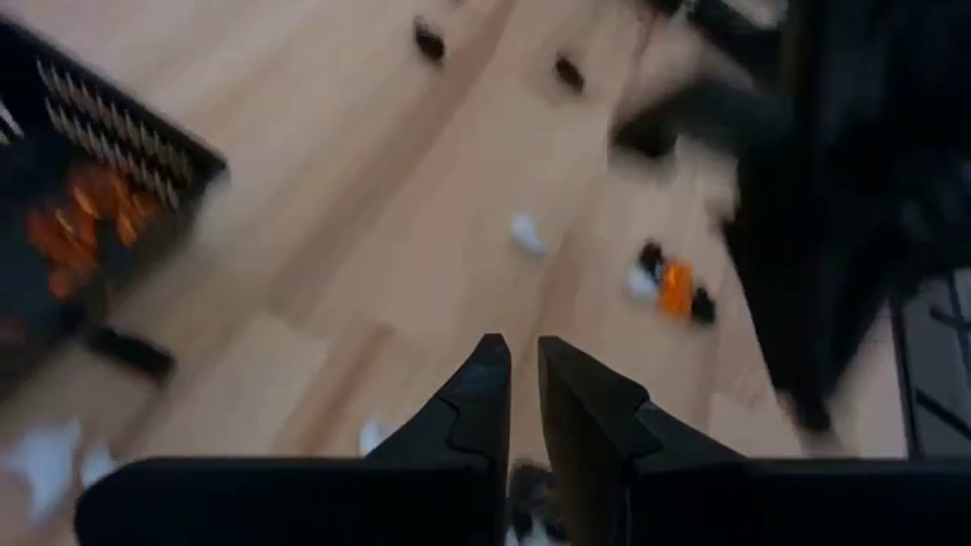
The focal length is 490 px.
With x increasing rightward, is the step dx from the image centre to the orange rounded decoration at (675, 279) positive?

yes

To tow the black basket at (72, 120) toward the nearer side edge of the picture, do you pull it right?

no

